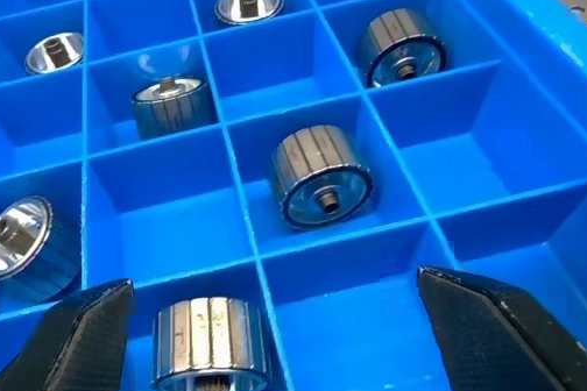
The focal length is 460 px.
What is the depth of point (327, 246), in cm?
13.3
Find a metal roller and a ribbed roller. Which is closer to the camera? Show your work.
Metal roller: pixel (211, 355), depth ≈ 11.9 cm
Ribbed roller: pixel (400, 48), depth ≈ 18.2 cm
Depths: 11.9 < 18.2
Closer: metal roller
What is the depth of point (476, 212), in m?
0.133
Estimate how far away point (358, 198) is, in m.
0.161
